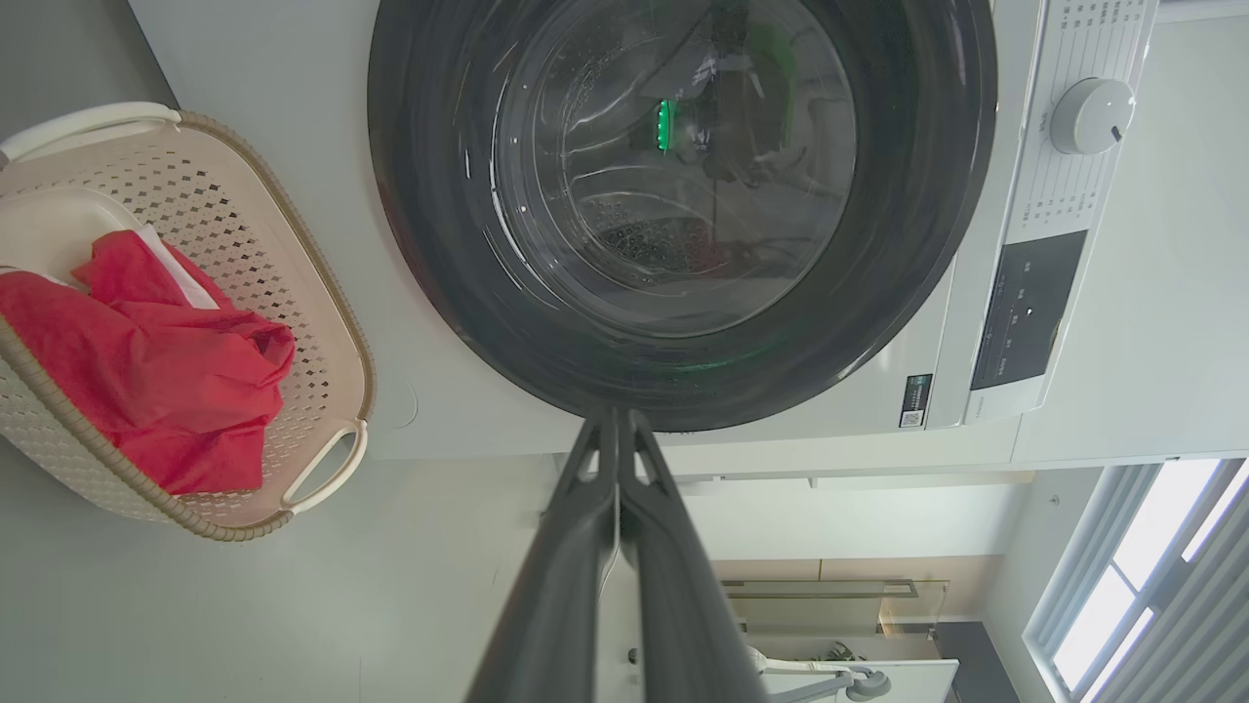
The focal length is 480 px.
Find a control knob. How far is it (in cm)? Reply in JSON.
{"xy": [1091, 115], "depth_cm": 33.1}
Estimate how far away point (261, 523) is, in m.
0.35
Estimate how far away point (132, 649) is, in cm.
36.0
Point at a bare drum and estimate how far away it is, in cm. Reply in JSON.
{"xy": [673, 175], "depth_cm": 41.8}
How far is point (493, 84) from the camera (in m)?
0.36
